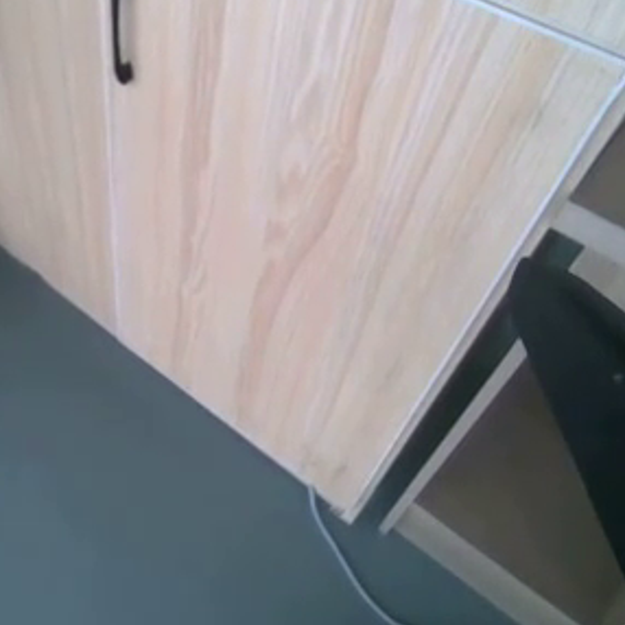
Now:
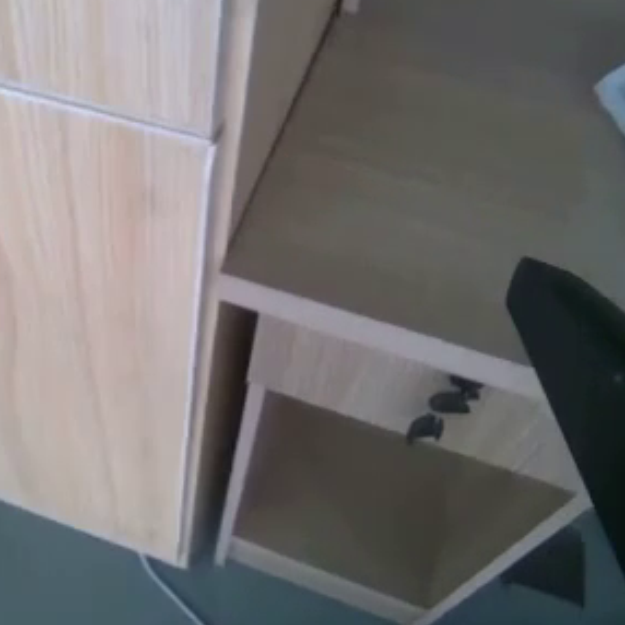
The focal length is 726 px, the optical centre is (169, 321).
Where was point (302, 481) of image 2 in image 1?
[493, 476]
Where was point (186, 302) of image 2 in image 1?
[520, 223]
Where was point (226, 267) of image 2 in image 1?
[574, 197]
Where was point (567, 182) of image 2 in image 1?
out of view
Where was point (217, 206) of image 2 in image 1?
[598, 133]
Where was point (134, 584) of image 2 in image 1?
[296, 525]
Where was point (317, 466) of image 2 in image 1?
[511, 467]
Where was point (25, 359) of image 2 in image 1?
[316, 258]
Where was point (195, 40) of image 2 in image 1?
out of view
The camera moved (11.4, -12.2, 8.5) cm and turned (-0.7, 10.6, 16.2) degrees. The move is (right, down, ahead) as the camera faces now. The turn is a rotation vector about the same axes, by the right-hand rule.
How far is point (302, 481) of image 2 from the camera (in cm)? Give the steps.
Match in image 1: (493, 476)
Lens distortion: small
With the camera's turn undone = (493, 476) rotated by (0.7, -10.6, -16.2) degrees = (370, 385)
Disparity in y = 385 - 481 = -96 px
Pixels from centre = 385 - 321 = 64 px
Depth = (focal length · move down - pixels from centre · move ahead) / disparity = (726 · (-12.2) - 64 · 8.5) / (-96) = (-8857.2 - 544) / (-96) = -9401.2 / (-96) = 97.9 cm
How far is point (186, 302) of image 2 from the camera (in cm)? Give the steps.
Match in image 1: (520, 223)
Lens distortion: small
With the camera's turn undone = (520, 223) rotated by (0.7, -10.6, -16.2) degrees = (330, 150)
Disparity in y = 150 - 302 = -152 px
Pixels from centre = 150 - 321 = -171 px
Depth = (focal length · move down - pixels from centre · move ahead) / disparity = (726 · (-12.2) - (-171) · 8.5) / (-152) = (-8857.2 - (-1453.5)) / (-152) = -7403.7 / (-152) = 48.7 cm
